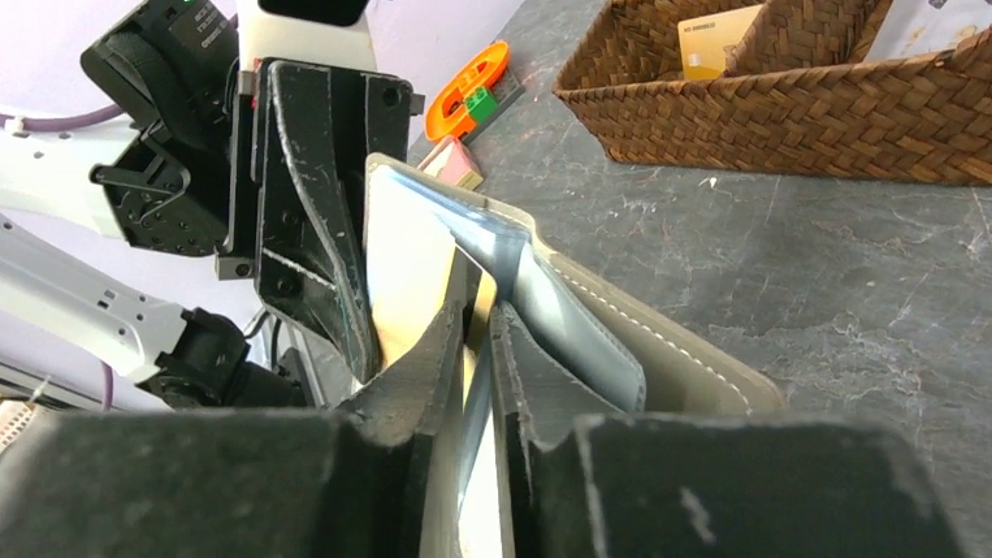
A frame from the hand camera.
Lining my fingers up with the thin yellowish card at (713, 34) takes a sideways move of 0.157 m to the right.
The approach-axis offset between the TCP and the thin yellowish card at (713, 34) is 0.269 m.
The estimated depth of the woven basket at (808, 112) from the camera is 0.265 m.
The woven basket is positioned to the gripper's right.
